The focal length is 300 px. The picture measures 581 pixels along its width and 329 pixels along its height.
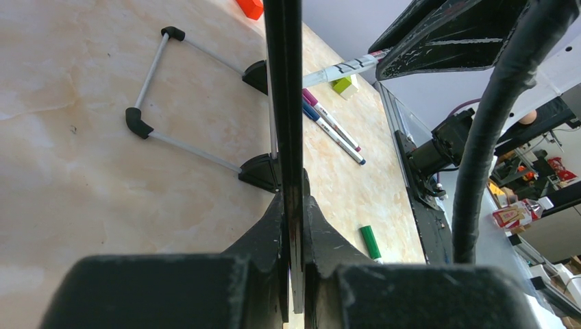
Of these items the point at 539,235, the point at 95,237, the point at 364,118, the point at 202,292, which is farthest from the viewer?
the point at 539,235

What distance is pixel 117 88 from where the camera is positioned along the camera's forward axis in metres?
0.232

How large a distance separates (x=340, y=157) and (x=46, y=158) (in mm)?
332

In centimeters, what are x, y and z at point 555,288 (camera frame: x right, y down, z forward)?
(68.7, 32.7, 77.4)

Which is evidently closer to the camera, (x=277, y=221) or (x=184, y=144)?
(x=277, y=221)

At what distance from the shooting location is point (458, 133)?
1.693 ft

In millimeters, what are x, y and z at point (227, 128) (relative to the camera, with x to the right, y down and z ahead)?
(-68, -36, 294)

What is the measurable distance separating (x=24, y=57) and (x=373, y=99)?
0.636 metres

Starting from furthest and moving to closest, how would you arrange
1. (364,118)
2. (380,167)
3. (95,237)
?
(364,118) → (380,167) → (95,237)

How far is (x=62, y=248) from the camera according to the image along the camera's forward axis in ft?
0.506

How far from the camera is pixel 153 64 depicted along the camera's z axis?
268 mm

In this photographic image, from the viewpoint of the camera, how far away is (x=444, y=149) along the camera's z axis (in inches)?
21.65

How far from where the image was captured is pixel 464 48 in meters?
0.202

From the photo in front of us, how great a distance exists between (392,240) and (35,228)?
1.214ft

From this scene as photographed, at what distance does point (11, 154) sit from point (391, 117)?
2.256 ft

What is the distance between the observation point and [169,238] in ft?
0.641

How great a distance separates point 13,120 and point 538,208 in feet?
3.368

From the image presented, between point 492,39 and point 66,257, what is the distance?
28.3 cm

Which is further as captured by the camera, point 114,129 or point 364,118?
point 364,118

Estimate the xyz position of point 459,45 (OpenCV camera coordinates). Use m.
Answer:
(0.112, -0.081, 0.200)

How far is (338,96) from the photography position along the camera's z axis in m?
0.552

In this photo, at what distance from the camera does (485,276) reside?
3.2 cm
